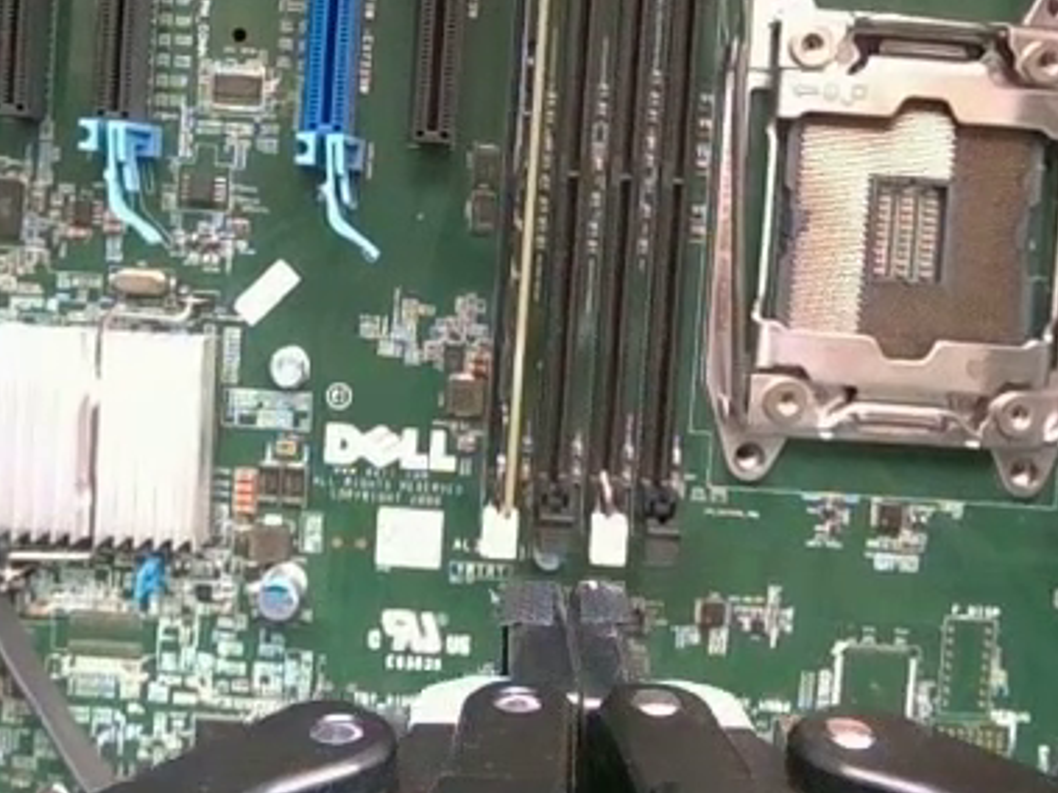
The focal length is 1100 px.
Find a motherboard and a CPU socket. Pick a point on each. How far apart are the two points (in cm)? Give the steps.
Motherboard: at (559, 132), depth ≈ 21.8 cm
CPU socket: at (900, 302), depth ≈ 21.9 cm
Difference in the image plane ≈ 7.6 cm
Depth difference = 21.9 - 21.8 = 0.1 cm
Total distance = √(difference in the image plane² + depth difference²) = √(7.6² + 0.1²) = 7.6 cm
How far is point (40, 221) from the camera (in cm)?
22.1
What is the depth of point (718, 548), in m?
0.223
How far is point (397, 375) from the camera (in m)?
0.222
